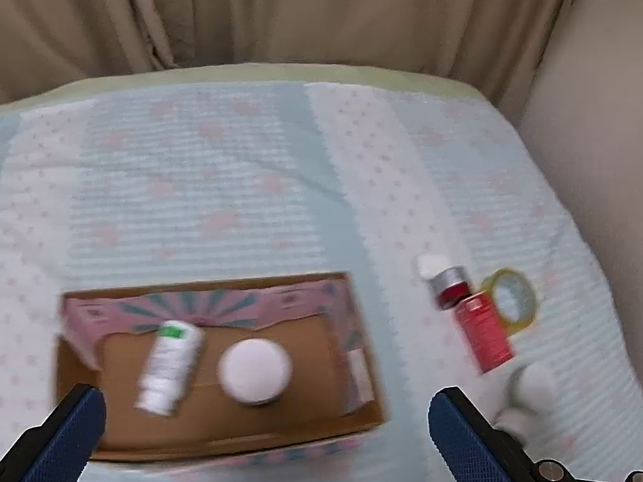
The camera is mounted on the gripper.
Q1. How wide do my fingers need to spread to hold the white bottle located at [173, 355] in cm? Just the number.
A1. 4.9

